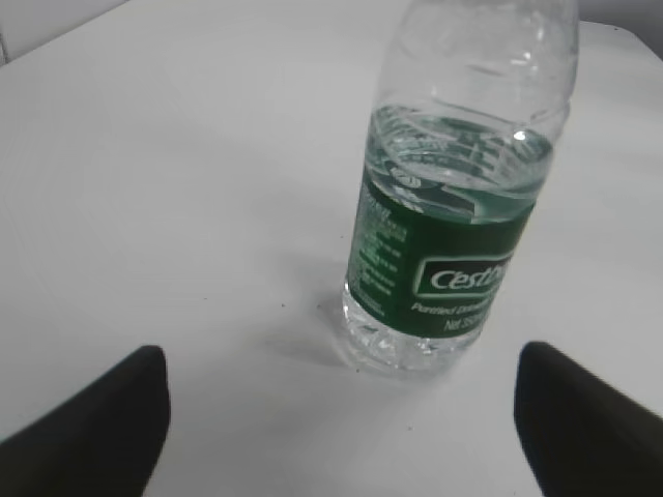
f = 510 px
| finger-to-cestbon bottle at pixel (x=447, y=238) gap (meters) | 0.062 |
